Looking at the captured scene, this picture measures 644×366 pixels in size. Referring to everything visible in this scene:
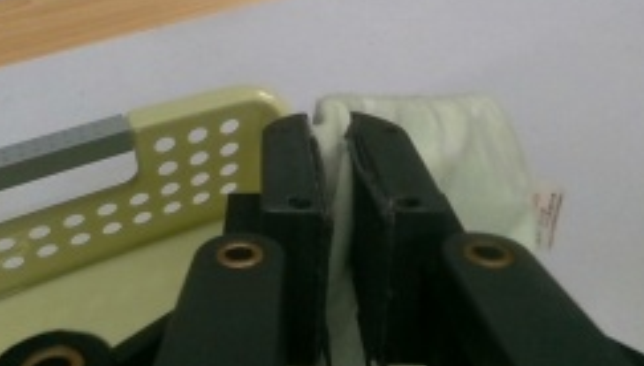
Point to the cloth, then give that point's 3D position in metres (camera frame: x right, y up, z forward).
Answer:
(451, 165), at (0.027, 0.004, 0.123)

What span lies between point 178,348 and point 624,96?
42.5 centimetres

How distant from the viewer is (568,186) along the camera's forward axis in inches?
14.09

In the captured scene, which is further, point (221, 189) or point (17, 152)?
point (221, 189)

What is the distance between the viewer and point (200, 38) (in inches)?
14.91

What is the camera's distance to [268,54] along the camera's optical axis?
1.248 feet

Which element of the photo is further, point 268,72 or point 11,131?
point 268,72

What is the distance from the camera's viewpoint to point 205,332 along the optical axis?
59 mm

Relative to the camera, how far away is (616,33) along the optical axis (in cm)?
45.2

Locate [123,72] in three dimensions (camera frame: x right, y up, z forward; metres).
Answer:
(-0.126, 0.070, 0.351)

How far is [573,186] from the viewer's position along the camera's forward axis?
0.358 meters

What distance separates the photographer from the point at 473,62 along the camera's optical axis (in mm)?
407

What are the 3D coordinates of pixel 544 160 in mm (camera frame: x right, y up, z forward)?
(136, 15, 367)

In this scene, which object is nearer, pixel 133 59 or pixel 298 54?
pixel 133 59

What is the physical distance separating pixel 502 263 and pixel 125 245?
240mm

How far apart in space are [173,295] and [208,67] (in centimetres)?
15.7

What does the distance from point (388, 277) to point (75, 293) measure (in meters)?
0.229

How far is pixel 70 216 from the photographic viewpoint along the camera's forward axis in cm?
25.0
